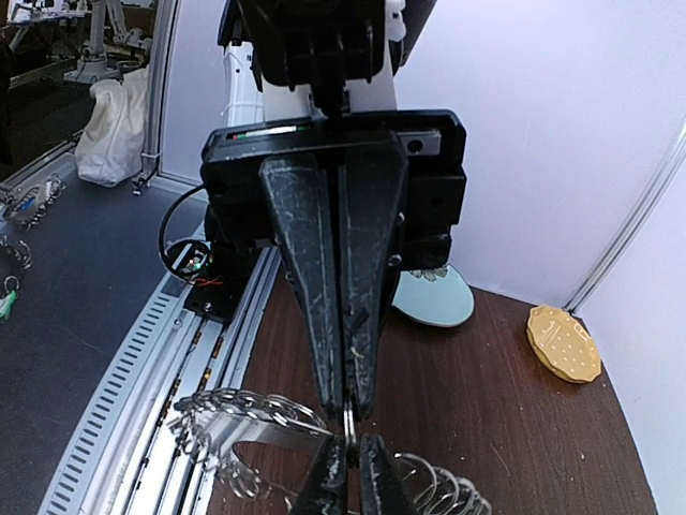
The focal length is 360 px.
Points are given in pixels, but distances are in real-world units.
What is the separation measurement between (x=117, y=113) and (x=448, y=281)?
2.252ft

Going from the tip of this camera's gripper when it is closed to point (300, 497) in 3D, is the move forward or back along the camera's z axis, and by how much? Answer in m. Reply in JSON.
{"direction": "back", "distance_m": 0.029}

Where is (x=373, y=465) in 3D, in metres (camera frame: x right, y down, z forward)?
(0.006, 0.048, 0.074)

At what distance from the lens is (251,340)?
1.482ft

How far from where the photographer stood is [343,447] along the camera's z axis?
82 millimetres

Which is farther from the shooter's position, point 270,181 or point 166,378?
point 166,378

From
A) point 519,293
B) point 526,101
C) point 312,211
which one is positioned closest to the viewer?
point 312,211

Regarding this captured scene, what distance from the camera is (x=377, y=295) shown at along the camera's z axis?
97mm

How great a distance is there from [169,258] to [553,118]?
69.1 centimetres

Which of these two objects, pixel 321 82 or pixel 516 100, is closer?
pixel 321 82

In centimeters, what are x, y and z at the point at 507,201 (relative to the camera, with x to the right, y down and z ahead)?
(31.3, -10.4, 66.1)

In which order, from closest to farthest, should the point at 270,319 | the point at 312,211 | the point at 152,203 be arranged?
the point at 312,211 → the point at 270,319 → the point at 152,203

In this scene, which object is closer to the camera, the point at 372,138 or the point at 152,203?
the point at 372,138

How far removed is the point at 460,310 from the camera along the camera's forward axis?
1.960 feet

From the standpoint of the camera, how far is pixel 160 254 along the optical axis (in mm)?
501

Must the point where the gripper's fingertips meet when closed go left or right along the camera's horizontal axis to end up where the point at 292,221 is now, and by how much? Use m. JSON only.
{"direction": "left", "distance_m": 0.018}

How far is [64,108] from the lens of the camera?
2.243 metres

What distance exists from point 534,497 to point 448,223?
448 mm

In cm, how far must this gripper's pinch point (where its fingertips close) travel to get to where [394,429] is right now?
35.8

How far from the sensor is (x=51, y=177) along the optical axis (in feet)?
1.789

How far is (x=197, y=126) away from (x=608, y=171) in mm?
815

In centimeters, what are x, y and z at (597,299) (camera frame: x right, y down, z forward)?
(59.1, 10.7, 71.8)

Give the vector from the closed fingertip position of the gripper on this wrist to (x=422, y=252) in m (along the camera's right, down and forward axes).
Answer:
(0.030, -0.056, 0.061)

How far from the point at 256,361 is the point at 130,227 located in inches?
12.45

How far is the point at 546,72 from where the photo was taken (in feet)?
1.674

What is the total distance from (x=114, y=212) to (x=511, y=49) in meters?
0.728

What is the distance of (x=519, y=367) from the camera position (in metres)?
0.555
